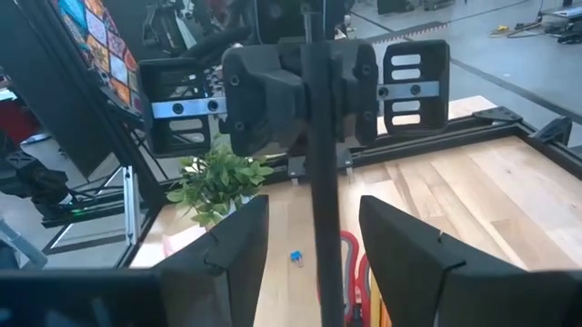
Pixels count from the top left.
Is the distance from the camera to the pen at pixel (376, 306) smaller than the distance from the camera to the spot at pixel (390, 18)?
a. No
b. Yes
b
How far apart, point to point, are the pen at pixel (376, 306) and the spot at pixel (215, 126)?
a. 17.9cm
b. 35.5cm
a
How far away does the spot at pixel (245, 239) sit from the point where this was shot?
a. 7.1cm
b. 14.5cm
a
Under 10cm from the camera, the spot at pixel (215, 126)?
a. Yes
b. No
b
